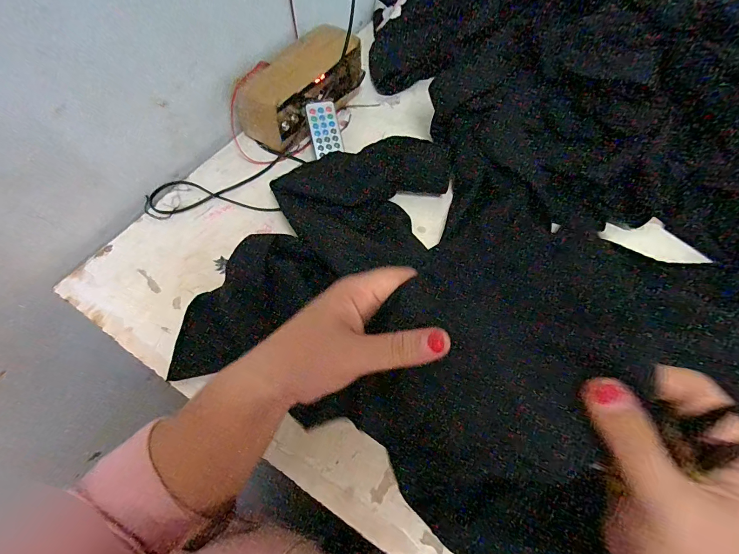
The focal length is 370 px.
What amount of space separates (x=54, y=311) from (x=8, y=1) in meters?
0.312

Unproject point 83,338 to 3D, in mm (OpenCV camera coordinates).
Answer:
(-370, 80, 456)

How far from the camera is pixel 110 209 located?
0.418 meters

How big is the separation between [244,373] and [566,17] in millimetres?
570

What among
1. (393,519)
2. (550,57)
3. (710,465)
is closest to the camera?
(710,465)

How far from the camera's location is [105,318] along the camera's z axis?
0.375m

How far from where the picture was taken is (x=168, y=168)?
456 mm

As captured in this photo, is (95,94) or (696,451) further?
(95,94)

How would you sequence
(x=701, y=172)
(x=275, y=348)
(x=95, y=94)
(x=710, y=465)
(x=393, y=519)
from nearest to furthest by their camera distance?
(x=710, y=465) < (x=275, y=348) < (x=393, y=519) < (x=95, y=94) < (x=701, y=172)

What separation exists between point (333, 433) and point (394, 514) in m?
0.080

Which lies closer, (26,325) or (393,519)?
(393,519)

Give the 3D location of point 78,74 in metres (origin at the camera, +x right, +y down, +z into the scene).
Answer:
(-0.263, -0.182, 0.323)

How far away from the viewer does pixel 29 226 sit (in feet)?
1.148

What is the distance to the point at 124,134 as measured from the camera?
39.2 centimetres

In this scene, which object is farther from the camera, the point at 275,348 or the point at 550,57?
the point at 550,57

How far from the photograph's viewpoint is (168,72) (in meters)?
0.407

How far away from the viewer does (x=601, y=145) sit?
465mm

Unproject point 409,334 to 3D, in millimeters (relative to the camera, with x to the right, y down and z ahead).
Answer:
(21, 32, 204)

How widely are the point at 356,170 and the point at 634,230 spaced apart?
0.332m

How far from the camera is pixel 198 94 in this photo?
0.452 m

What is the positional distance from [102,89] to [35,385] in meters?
0.354

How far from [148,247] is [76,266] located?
3.41 inches

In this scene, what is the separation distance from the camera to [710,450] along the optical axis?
0.166 metres
